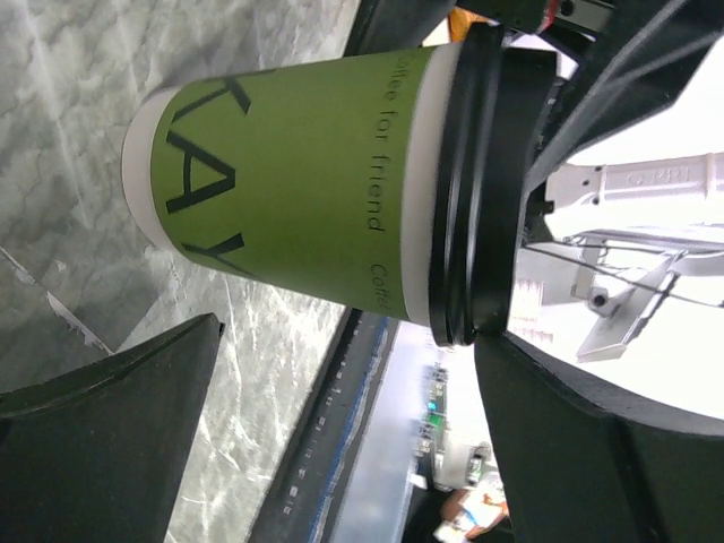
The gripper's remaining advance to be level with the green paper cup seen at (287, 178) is 0.006 metres.
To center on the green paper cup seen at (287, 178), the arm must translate left.
